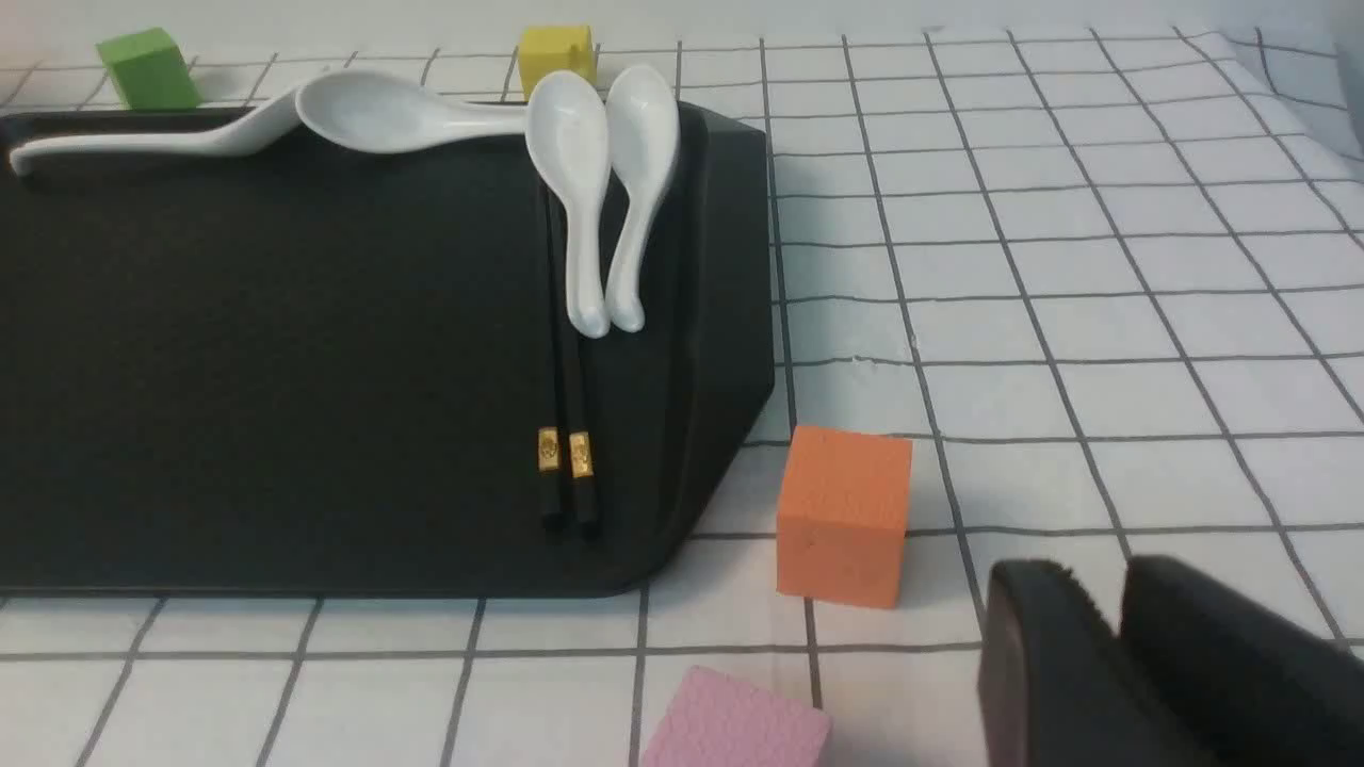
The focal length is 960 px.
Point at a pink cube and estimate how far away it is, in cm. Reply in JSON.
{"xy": [736, 723], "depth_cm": 21.9}
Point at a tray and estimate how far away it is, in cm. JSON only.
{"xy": [266, 373], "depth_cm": 36.9}
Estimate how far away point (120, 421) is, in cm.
35.1
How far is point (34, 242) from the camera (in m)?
0.44
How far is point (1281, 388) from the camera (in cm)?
34.2
